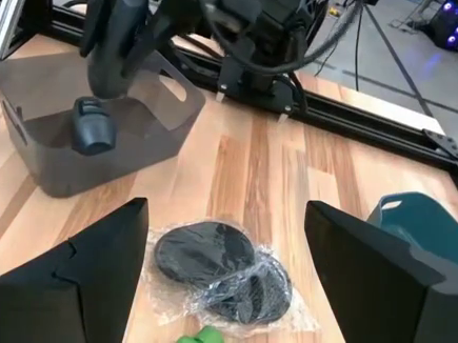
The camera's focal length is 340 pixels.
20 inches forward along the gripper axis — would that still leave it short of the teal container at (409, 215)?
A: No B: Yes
A
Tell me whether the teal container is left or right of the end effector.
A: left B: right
B
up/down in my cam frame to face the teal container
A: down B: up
A
